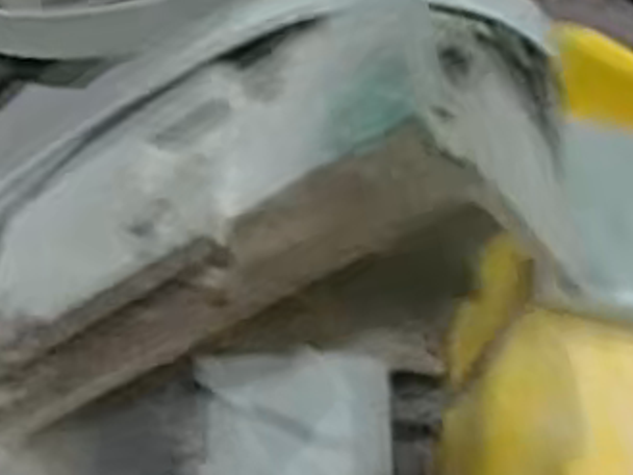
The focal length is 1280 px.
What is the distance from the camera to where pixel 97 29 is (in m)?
0.71

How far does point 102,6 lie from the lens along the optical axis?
0.70 metres

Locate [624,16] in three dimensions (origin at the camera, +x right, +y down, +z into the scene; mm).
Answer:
(285, -208, 1237)

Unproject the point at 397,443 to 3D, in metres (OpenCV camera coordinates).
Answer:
(0.051, 0.134, 0.871)

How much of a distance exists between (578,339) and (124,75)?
1.108ft

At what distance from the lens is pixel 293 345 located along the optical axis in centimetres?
86.4

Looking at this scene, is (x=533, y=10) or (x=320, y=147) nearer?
(x=320, y=147)

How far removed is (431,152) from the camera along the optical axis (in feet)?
1.82

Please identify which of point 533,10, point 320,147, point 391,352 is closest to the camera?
point 320,147

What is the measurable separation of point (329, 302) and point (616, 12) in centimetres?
53.0

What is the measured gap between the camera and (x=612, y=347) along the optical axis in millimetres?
845

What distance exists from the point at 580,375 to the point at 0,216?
366 millimetres

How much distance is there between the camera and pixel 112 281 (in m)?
0.58

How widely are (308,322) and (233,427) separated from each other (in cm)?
9.5

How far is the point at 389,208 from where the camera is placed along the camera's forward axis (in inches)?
22.65

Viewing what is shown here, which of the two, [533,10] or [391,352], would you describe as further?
[391,352]

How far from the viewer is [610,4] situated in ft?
4.07

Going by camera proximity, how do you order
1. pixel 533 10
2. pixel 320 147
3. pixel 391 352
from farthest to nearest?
pixel 391 352 > pixel 533 10 > pixel 320 147

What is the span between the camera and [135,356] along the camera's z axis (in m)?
0.64

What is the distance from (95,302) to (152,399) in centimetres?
20.8

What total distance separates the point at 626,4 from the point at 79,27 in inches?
26.62

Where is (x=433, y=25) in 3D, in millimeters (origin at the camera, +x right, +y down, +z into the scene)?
(55, -99, 608)
